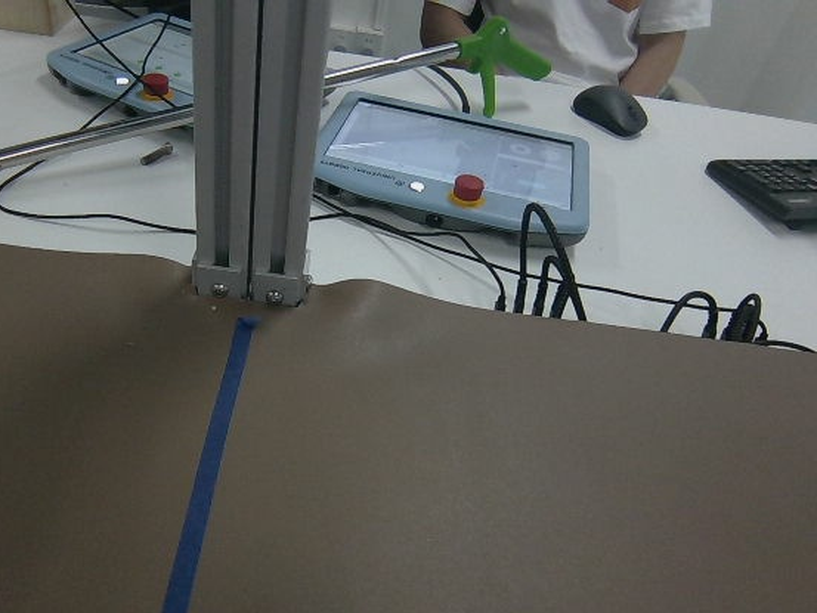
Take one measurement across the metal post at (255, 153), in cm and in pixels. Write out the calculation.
Actual size ≈ 6.1 cm
Edge pixels: (195, 153), (313, 153)
Size in pixels = 313 - 195 = 118 px
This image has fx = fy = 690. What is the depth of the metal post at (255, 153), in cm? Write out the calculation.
Depth = focal length × actual size / size in pixels = 690 × 6.1 / 118 = 35.7 cm
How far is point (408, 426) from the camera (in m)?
0.369
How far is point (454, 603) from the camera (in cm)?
30.0
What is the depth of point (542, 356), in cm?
42.3
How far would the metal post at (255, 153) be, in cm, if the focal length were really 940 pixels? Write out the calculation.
Depth = focal length × actual size / size in pixels = 940 × 6.1 / 118 = 48.6 cm
